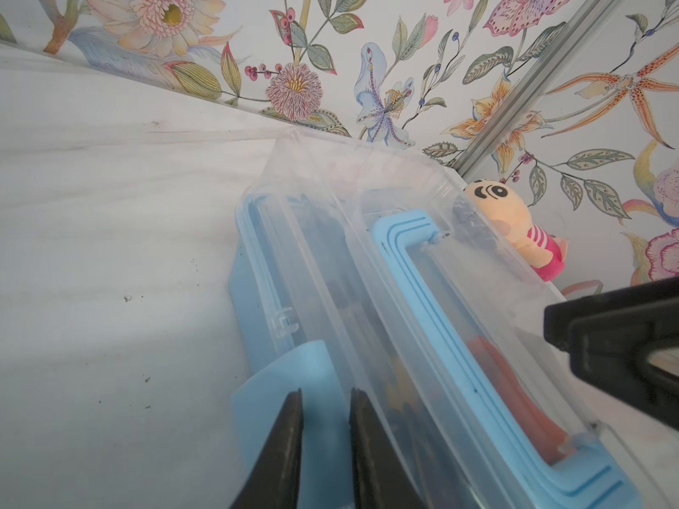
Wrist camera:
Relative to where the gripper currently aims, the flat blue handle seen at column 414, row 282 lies 0.037 m to the right and 0.022 m up.
